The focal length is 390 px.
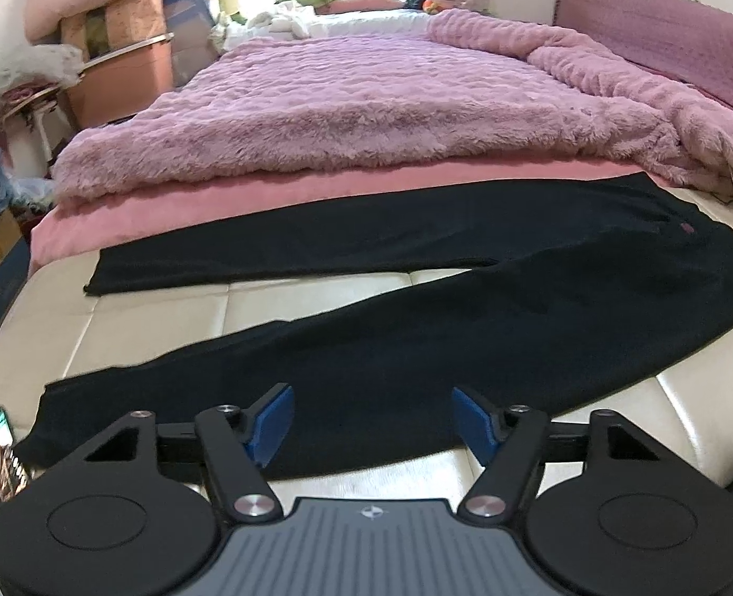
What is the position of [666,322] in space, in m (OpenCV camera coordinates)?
(0.322, 0.027, 0.331)

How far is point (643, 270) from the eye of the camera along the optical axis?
376 mm

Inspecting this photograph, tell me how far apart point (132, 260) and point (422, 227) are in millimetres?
391

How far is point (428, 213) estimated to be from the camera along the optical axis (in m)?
0.496

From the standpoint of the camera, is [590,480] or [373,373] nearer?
[590,480]

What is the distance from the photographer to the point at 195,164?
53.8cm

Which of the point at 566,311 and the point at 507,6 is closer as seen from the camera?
the point at 566,311

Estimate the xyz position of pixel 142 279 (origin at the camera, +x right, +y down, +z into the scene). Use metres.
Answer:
(-0.281, -0.023, 0.436)

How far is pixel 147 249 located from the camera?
1.587 feet

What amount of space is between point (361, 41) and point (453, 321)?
5.790 ft

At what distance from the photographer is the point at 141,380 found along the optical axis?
1.048ft

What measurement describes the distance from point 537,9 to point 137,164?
2.557 m

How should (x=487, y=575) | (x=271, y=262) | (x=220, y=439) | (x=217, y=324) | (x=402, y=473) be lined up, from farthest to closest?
(x=271, y=262)
(x=217, y=324)
(x=402, y=473)
(x=220, y=439)
(x=487, y=575)

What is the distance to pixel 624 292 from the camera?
1.205 feet

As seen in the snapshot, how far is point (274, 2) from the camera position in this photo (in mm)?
1895

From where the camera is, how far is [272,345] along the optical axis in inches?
13.46

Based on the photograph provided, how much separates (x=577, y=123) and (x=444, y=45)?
53.88 inches

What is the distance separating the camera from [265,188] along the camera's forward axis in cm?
55.8

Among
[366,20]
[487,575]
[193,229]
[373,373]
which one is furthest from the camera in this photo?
[366,20]

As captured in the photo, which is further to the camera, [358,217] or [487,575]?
[358,217]

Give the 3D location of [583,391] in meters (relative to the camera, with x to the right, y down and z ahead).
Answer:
(0.185, 0.079, 0.292)

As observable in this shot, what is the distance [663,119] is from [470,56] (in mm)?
931

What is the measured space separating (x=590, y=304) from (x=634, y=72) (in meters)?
0.762
